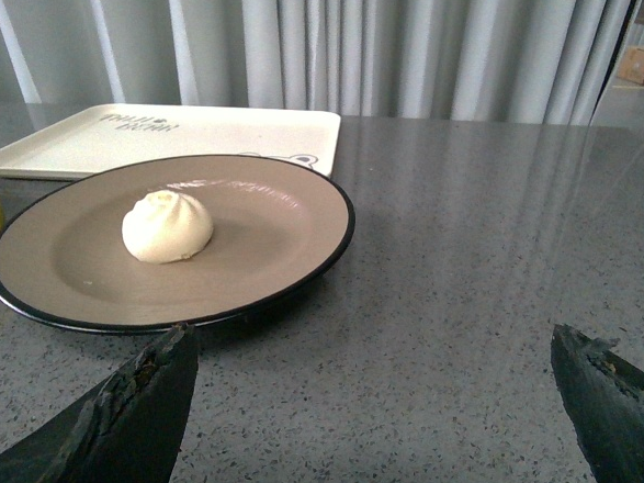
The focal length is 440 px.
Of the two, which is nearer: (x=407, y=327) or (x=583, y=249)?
(x=407, y=327)

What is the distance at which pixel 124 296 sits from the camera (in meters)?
0.257

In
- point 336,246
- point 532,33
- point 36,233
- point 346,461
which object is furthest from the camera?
point 532,33

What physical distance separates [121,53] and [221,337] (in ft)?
1.992

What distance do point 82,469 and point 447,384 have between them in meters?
0.200

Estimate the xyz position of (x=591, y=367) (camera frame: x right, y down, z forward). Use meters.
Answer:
(0.053, 0.025, 0.084)

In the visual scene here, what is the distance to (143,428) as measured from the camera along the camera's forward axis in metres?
0.077

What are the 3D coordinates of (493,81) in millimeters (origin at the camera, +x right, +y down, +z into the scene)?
(267, -249, 672)

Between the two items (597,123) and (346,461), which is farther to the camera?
(597,123)

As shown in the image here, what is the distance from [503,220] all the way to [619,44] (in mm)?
422

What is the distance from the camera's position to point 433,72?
2.215ft

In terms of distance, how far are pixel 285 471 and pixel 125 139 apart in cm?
52.7

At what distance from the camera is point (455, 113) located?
2.335 feet

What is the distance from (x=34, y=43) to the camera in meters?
0.701

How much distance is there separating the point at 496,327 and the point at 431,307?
0.041 m

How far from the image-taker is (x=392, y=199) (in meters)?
0.435

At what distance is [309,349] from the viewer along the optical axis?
25.2 cm

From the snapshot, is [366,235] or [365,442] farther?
[366,235]

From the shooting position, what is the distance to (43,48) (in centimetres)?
71.2

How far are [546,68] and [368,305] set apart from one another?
21.85 inches

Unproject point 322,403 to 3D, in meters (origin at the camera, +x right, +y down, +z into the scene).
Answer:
(0.000, 0.082, 0.220)

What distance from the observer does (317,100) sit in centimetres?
69.5

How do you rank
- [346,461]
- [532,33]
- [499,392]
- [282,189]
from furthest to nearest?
[532,33]
[282,189]
[499,392]
[346,461]
